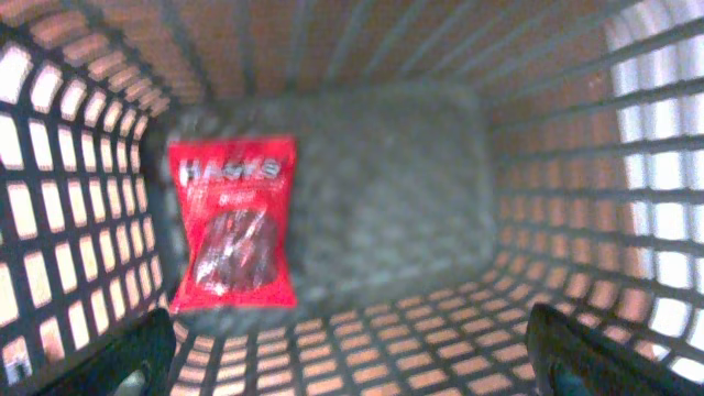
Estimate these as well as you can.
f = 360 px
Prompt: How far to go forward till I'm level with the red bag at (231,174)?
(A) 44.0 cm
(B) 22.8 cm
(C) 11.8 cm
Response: (B)

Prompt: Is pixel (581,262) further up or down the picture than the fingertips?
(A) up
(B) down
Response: (A)

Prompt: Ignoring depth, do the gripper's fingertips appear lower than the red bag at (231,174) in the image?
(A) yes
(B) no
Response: (A)

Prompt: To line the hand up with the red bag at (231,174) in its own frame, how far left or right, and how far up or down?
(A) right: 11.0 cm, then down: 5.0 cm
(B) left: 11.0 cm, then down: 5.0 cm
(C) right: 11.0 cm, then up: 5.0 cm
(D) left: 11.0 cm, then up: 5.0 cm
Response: (B)

